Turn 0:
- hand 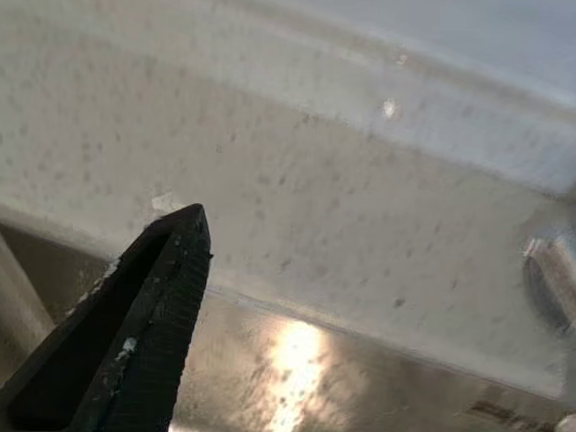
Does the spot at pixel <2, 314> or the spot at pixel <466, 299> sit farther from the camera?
The spot at pixel <2, 314>.
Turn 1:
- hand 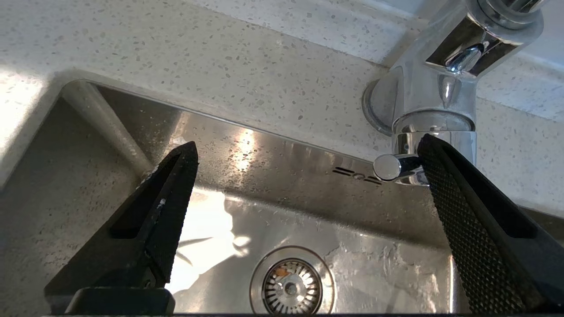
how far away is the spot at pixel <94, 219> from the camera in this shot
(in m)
Approx. 0.280 metres.
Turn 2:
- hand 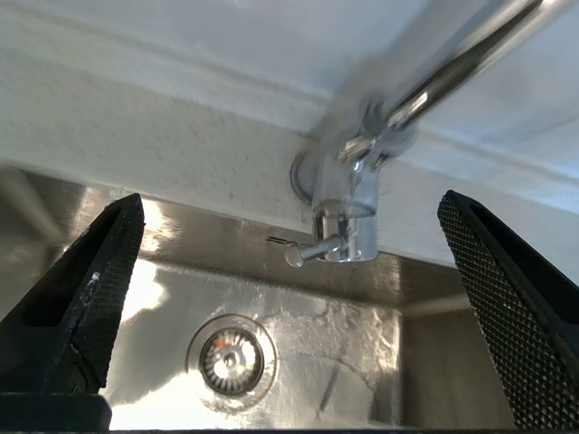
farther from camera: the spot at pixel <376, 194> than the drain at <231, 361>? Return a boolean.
False
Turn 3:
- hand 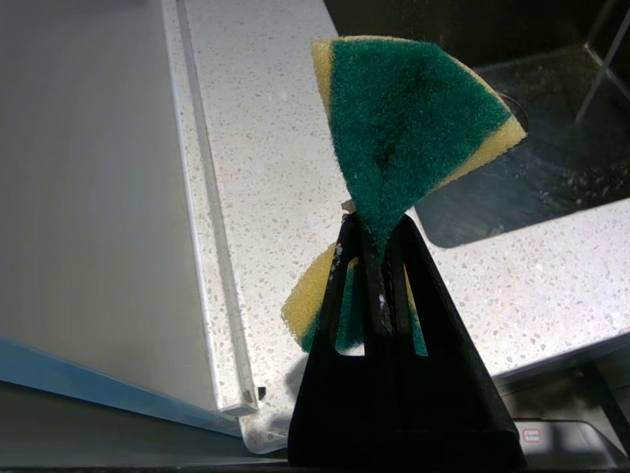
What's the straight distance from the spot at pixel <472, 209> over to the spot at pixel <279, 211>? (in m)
Approx. 0.360 metres.
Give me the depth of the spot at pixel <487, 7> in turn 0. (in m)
Approx. 0.252 metres.
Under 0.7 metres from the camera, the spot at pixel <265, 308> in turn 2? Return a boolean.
True
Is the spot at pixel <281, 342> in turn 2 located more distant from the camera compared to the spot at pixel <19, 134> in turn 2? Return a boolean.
True
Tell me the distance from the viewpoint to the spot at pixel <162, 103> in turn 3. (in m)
Approx. 0.323 metres.
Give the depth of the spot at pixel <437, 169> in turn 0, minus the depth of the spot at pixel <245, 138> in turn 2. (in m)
-0.052 metres.
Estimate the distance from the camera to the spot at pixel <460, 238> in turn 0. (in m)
Approx. 0.308 metres.
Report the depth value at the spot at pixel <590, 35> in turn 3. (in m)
Approx. 0.702 metres.
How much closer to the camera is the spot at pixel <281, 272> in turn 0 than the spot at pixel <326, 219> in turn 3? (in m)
0.066 metres.
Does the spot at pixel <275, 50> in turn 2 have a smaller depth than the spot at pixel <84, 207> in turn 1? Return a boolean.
False
